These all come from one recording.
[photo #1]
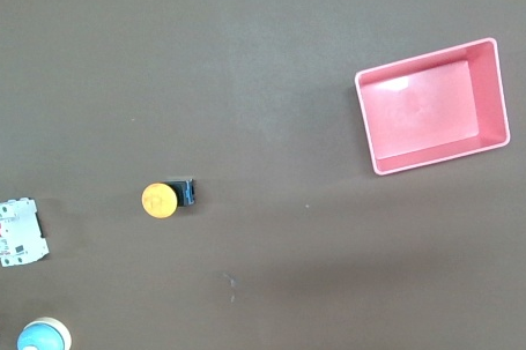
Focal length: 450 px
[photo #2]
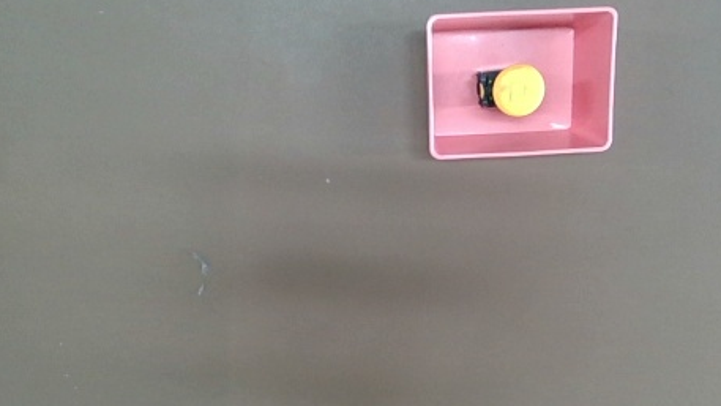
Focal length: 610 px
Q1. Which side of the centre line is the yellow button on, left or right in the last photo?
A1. right

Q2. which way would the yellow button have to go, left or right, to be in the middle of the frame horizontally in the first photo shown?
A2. right

